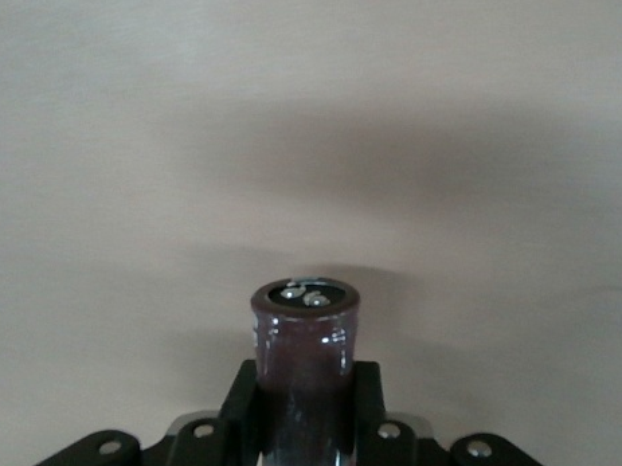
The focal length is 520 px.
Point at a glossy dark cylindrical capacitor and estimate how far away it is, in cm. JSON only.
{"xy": [304, 400], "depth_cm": 13.6}
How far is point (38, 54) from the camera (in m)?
0.165
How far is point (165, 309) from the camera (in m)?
0.181
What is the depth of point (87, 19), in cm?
16.3
